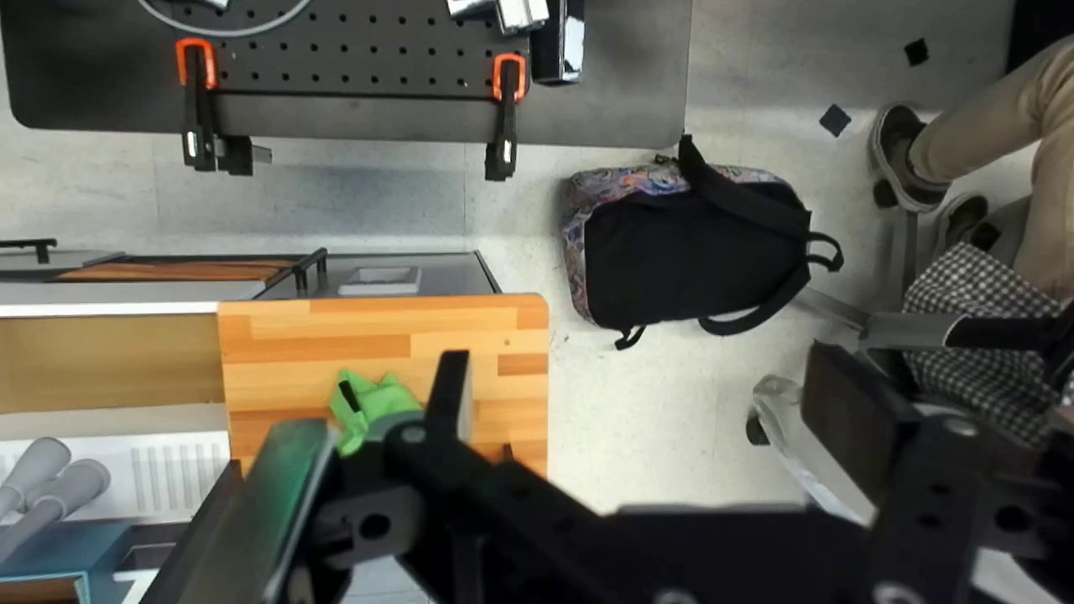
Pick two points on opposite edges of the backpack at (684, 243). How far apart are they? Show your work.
Physical span ≈ 45.1 cm
Edges: (569, 284), (802, 203)
Span in pixels = sqrt((802 - 569)^2 + (284 - 203)^2) = 247 px
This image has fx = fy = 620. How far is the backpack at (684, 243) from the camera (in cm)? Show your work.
Distance = focal length * physical span / span in pixels = 620 * 45.1 / 247 = 113.2 cm
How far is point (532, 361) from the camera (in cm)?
77.4
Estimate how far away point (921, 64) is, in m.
1.357
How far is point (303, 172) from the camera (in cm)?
123.4
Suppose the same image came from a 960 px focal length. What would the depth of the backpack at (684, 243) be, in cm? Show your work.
Distance = focal length * physical span / span in pixels = 960 * 45.1 / 247 = 175.3 cm
